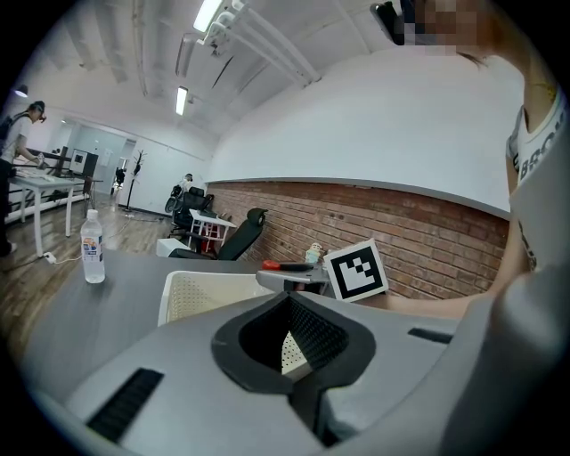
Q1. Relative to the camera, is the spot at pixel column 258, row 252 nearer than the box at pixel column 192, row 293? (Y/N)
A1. N.

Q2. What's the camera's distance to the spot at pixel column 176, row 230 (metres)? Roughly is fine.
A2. 2.64

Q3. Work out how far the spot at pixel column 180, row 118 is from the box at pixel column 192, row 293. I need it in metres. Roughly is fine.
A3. 5.32

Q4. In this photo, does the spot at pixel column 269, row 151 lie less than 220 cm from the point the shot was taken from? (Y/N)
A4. Y.

